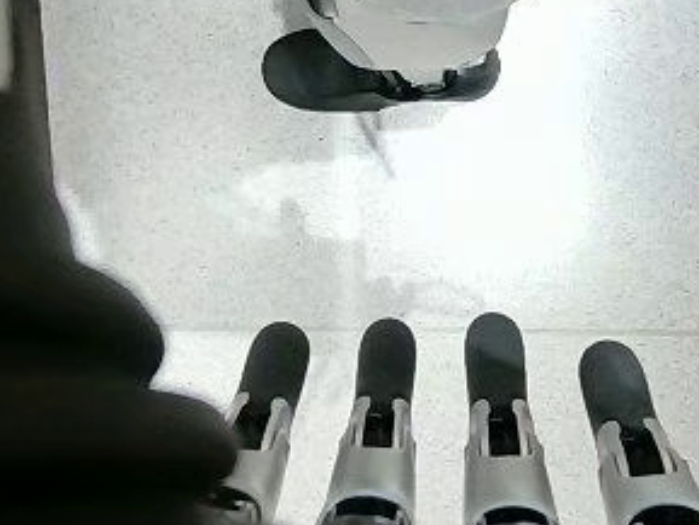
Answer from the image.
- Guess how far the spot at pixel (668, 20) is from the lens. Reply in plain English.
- The camera is 0.568 metres from the spot at pixel (668, 20).
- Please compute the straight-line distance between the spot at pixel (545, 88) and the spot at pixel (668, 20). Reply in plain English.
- 0.113 metres or so.
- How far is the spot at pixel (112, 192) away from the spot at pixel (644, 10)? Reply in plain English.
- Around 0.465 metres, point to point.
